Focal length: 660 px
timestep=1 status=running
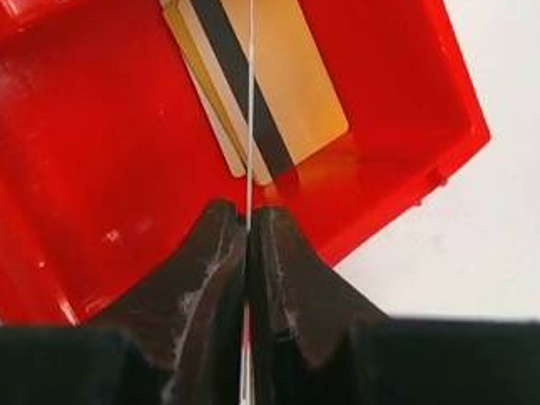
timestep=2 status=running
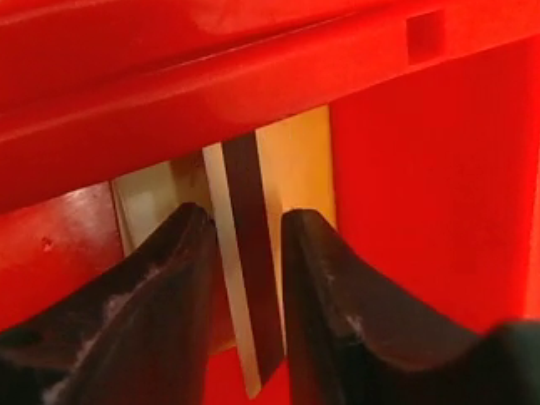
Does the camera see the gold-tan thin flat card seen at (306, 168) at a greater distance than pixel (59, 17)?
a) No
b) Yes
b) Yes
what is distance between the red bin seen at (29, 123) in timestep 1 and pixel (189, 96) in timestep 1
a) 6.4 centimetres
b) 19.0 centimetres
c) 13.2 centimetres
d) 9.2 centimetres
a) 6.4 centimetres
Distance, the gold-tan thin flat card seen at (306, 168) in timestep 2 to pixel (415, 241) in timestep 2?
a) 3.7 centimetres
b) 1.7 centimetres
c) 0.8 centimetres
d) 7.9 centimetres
a) 3.7 centimetres
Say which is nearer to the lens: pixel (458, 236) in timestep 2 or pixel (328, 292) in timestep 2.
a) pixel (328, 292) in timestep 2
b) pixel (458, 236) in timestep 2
a) pixel (328, 292) in timestep 2
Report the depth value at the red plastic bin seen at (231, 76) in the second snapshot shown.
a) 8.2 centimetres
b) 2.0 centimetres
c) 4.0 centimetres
a) 8.2 centimetres
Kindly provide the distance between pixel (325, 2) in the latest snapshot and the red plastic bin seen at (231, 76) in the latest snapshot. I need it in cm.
1.7 centimetres
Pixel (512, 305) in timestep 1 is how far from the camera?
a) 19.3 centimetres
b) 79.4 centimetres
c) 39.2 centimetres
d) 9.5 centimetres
c) 39.2 centimetres
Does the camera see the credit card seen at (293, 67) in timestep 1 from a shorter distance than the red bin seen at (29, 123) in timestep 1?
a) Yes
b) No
b) No
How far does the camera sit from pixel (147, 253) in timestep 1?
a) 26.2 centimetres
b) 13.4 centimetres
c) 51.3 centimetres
a) 26.2 centimetres
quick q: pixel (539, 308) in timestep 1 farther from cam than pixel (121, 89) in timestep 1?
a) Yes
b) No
a) Yes
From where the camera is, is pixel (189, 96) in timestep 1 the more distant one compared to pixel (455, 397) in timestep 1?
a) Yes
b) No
a) Yes
